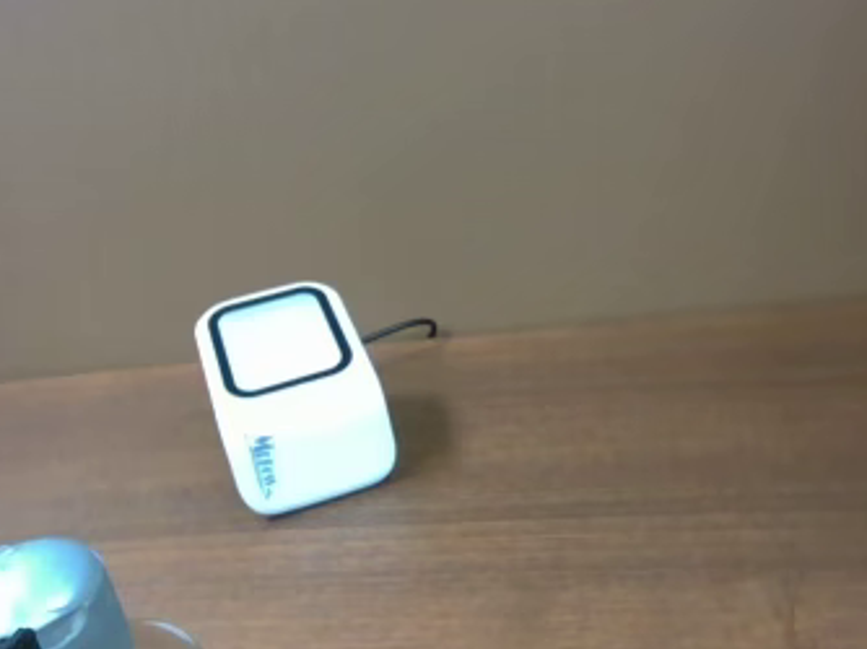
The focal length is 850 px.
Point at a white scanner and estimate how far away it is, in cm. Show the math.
Pixel: (297, 398)
Edges: (215, 420), (371, 371)
Span in the image = √((371 - 215)² + (420 - 371)²) = 164 px
Real span ≈ 8.8 cm
Distance from the camera = focal length · real span / span in the image = 850 · 8.8 / 164 = 45.6 cm
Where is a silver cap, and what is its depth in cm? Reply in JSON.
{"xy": [37, 585], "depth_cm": 16.0}
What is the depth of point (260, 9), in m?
0.543
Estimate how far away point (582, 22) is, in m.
0.524
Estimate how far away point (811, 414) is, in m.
0.465
